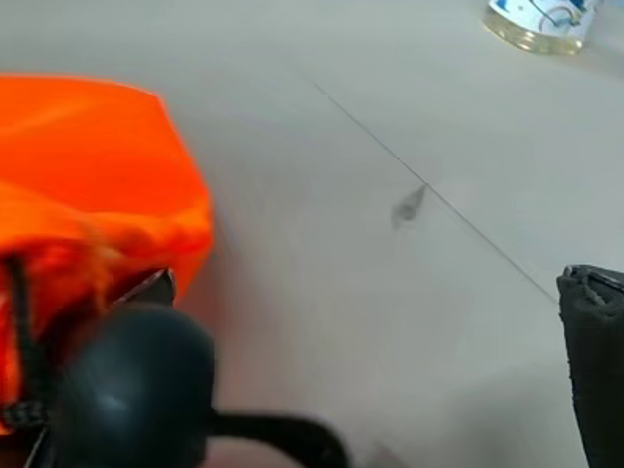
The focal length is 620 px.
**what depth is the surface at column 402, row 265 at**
The depth is 19.6 cm.

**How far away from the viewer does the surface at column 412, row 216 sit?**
Approximately 21.9 cm.

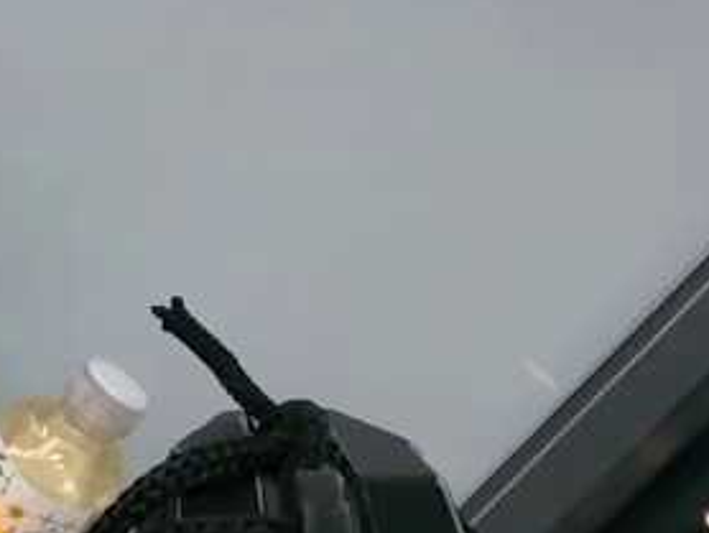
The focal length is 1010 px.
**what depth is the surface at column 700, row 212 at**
The depth is 65.6 cm.

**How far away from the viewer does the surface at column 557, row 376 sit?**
Approximately 67.6 cm.

